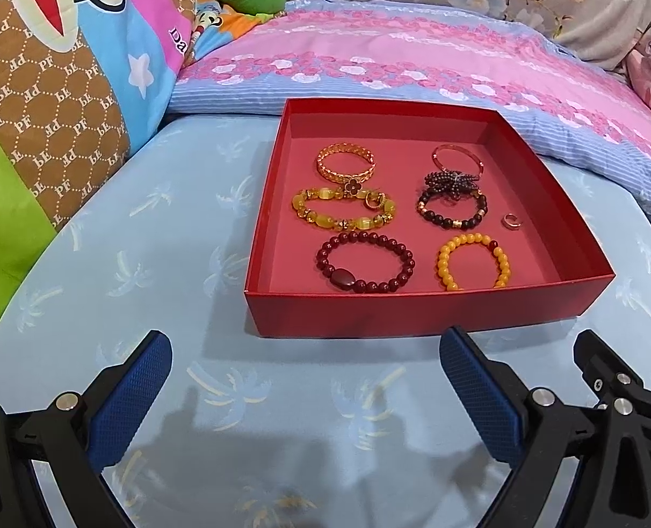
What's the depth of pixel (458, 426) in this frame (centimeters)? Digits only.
16
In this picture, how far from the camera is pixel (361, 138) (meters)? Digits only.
0.34
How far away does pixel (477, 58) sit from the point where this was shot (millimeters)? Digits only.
508
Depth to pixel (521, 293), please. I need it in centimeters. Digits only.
16
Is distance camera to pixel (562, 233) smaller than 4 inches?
no
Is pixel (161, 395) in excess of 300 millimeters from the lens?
no
